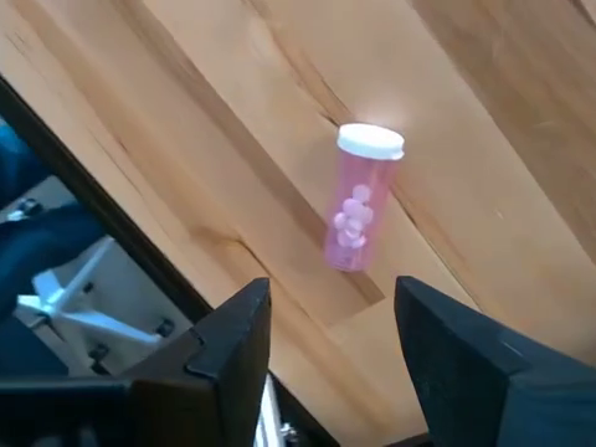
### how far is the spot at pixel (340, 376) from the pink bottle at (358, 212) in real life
11.7 cm

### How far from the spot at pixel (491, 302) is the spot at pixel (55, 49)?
25.9 cm

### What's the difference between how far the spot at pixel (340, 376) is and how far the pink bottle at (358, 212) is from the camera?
5.9 cm

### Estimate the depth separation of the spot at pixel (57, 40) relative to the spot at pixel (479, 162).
3.0 cm

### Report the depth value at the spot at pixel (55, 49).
20.8 cm

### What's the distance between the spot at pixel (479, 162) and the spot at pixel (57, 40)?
21.6 cm

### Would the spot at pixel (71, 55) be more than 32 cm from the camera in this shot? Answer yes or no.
no

